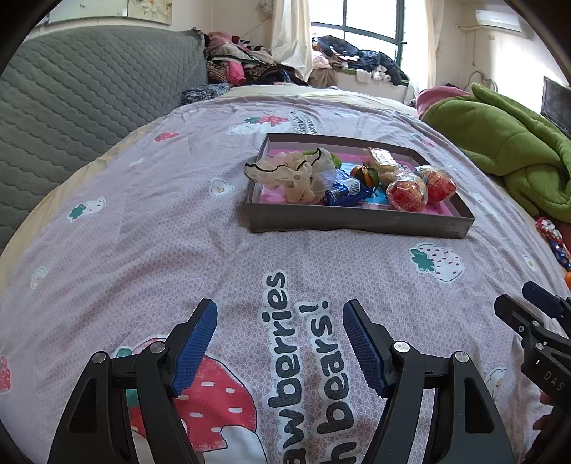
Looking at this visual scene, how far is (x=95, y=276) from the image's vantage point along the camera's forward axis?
0.164 m

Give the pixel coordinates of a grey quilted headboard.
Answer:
[71,100]

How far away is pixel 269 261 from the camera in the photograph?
0.651ft

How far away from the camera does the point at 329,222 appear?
8.80 inches

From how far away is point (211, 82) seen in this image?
1268mm

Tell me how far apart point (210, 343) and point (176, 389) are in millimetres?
87

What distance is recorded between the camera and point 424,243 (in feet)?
0.713

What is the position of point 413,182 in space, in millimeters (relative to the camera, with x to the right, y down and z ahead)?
(159, -75, 225)

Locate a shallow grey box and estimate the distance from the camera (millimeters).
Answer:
(357, 222), 223 millimeters

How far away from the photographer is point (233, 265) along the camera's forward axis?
0.192m

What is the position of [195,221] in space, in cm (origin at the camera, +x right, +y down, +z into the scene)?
(-9.3, -2.5, 22.5)

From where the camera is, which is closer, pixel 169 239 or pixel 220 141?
pixel 169 239

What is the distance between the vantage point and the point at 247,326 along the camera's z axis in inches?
6.02

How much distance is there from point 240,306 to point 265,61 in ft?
6.866

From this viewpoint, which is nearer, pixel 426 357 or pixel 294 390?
pixel 426 357

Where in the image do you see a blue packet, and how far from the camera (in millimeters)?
(344, 190), 243 millimeters

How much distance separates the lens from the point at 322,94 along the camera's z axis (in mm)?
1042

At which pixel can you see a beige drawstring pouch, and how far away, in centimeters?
[285, 175], 21.4 centimeters

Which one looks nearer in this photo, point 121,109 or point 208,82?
point 121,109

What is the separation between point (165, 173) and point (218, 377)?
316mm

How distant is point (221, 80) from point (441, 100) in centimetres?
145.3
